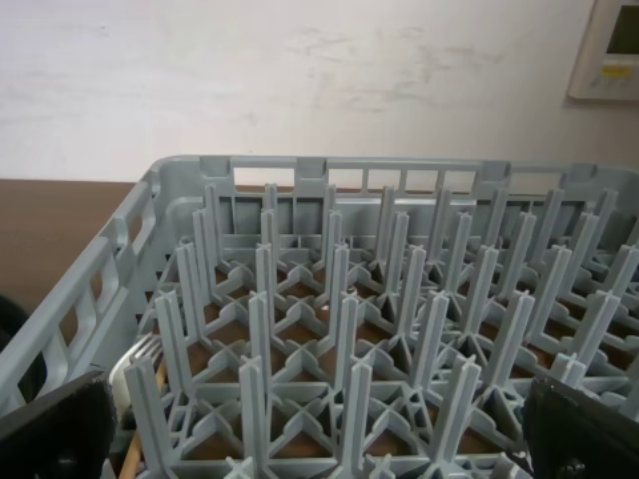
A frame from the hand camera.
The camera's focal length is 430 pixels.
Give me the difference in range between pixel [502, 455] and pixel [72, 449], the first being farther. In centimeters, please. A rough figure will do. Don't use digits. seventeen centimetres
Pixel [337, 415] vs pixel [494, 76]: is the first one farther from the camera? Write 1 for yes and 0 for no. 0
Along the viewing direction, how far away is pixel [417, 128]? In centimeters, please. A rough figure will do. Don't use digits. sixty centimetres
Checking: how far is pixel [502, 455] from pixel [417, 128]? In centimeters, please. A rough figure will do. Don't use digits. forty-four centimetres
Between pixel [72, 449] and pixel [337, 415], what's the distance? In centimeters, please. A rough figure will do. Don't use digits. twenty-two centimetres
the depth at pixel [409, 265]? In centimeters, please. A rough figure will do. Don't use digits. thirty-four centimetres
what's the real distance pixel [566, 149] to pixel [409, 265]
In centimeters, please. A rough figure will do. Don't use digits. forty-three centimetres
